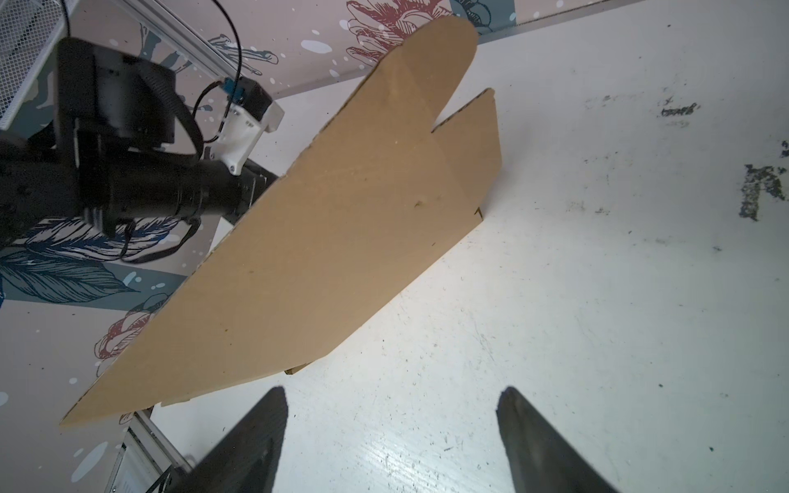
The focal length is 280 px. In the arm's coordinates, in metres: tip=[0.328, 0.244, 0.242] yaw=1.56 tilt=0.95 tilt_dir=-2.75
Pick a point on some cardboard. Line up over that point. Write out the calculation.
Cardboard: at (374, 202)
Going straight down, the gripper lands at: (500, 376)
Error right in the image ~ -0.047 m
Error up in the image ~ 0.112 m
Image right, in the arm's axes = (cos(yaw), sin(yaw)) = (cos(1.56), sin(1.56)) = (0.011, 1.000)
Image up, in the arm's axes = (-sin(yaw), cos(yaw)) = (-1.000, 0.011)
Move = error right * image right + error up * image up = -0.047 * (0.011, 1.000) + 0.112 * (-1.000, 0.011) = (-0.113, -0.046) m
New position = tip + move = (0.328, 0.244) + (-0.113, -0.046) = (0.215, 0.198) m
Length of the move = sqrt((-0.113)**2 + (-0.046)**2) = 0.122 m
Lined up before moving (within 0.02 m)? 0.122 >= 0.02, so no
